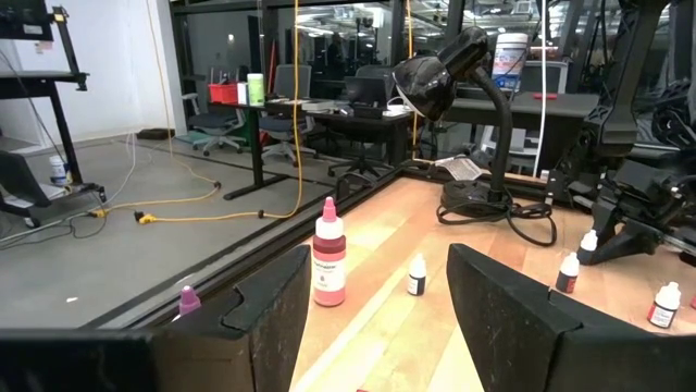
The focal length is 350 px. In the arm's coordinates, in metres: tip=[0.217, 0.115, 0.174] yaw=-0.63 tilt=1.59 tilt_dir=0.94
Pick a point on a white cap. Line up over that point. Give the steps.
White cap: at (668, 298)
Going straight down, the gripper lands: below the picture
Gap right in the picture: about 0.317 m
Gap up in the picture: about 0.207 m
Picture right, in the arm's axes = (cos(yaw), sin(yaw)) = (cos(-0.63), sin(-0.63)) = (0.808, -0.589)
Picture up, in the arm's axes = (-sin(yaw), cos(yaw)) = (0.589, 0.808)
Move = gap right * picture right + gap up * picture up = 0.317 * (0.808, -0.589) + 0.207 * (0.589, 0.808) = (0.378, -0.019) m
New position = tip + move = (0.217, 0.115) + (0.378, -0.019) = (0.595, 0.096) m
Distance to move = sqrt(0.378^2 + (-0.019)^2) = 0.378 m
Already lined up (within 0.02 m)? 0.378 >= 0.02, so no
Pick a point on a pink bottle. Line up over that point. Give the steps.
Pink bottle: at (330, 239)
Going straight down, the gripper lands: below the picture
Gap right in the picture: about -0.029 m
Gap up in the picture: about 0.225 m
Picture right, in the arm's axes = (cos(yaw), sin(yaw)) = (cos(-0.63), sin(-0.63)) = (0.808, -0.589)
Picture up, in the arm's axes = (-sin(yaw), cos(yaw)) = (0.589, 0.808)
Move = gap right * picture right + gap up * picture up = -0.029 * (0.808, -0.589) + 0.225 * (0.589, 0.808) = (0.109, 0.199) m
New position = tip + move = (0.217, 0.115) + (0.109, 0.199) = (0.326, 0.314) m
Distance to move = sqrt(0.109^2 + 0.199^2) = 0.227 m
Already lined up (within 0.02 m)? 0.227 >= 0.02, so no
